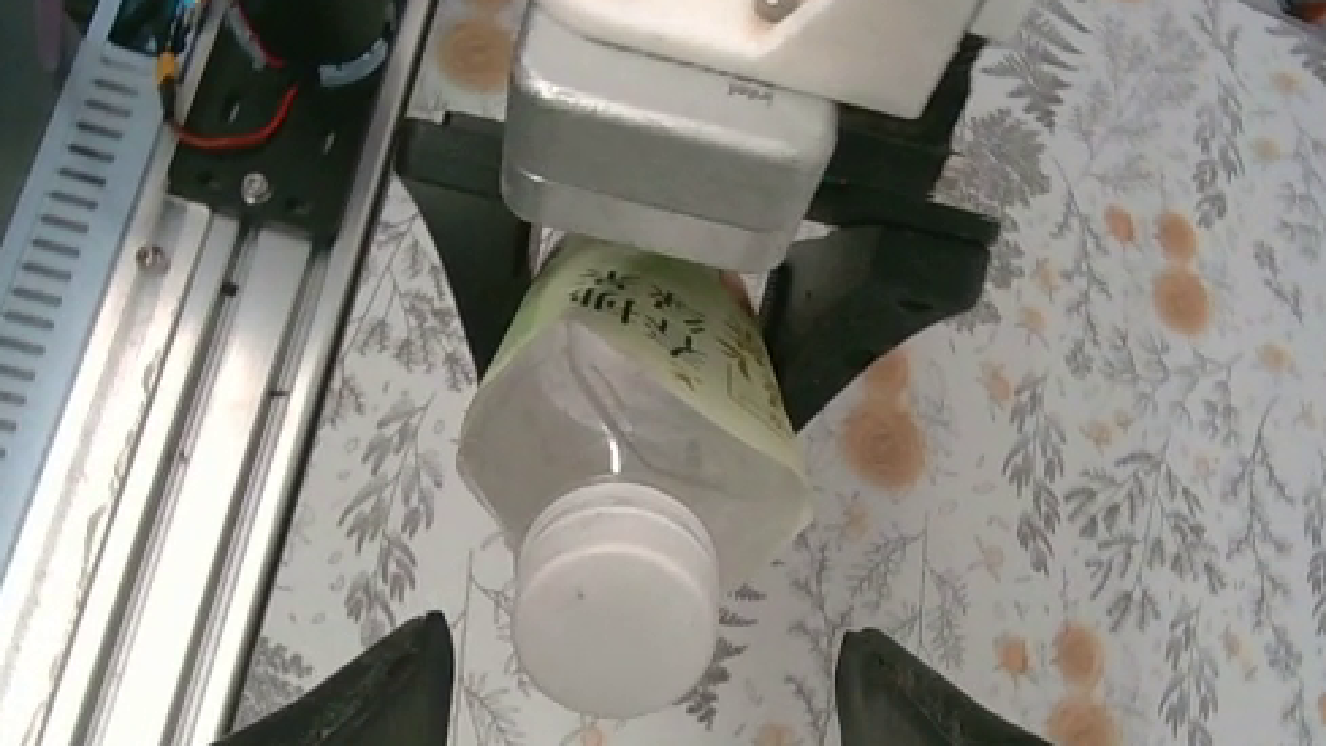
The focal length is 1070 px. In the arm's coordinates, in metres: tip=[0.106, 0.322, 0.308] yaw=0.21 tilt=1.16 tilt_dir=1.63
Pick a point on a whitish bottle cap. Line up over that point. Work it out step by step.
Whitish bottle cap: pixel (616, 606)
Spot straight below the gripper: (637, 653)
Error right in the picture ≈ -0.004 m
Error up in the picture ≈ 0.006 m
Picture right, in the arm's axes = (cos(yaw), sin(yaw)) = (cos(0.21), sin(0.21)) = (0.978, 0.208)
Picture up, in the arm's axes = (-sin(yaw), cos(yaw)) = (-0.208, 0.978)
Move = error right × picture right + error up × picture up = -0.004 × (0.978, 0.208) + 0.006 × (-0.208, 0.978) = (-0.005, 0.005) m
New position = tip + move = (0.106, 0.322) + (-0.005, 0.005) = (0.101, 0.327) m
Distance to move = √((-0.005)² + 0.005²) = 0.007 m
Lined up before moving (within 0.02 m)? 0.007 < 0.02, so yes
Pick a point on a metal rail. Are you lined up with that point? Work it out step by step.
Metal rail: pixel (109, 408)
Spot straight below the gripper: (637, 653)
Error right in the picture ≈ -0.129 m
Error up in the picture ≈ 0.130 m
Picture right, in the arm's axes = (cos(yaw), sin(yaw)) = (cos(0.21), sin(0.21)) = (0.978, 0.208)
Picture up, in the arm's axes = (-sin(yaw), cos(yaw)) = (-0.208, 0.978)
Move = error right × picture right + error up × picture up = -0.129 × (0.978, 0.208) + 0.130 × (-0.208, 0.978) = (-0.153, 0.100) m
New position = tip + move = (0.106, 0.322) + (-0.153, 0.100) = (-0.047, 0.422) m
Distance to move = √((-0.153)² + 0.100²) = 0.183 m
Lined up (within 0.02 m)? 0.183 ≥ 0.02, so no
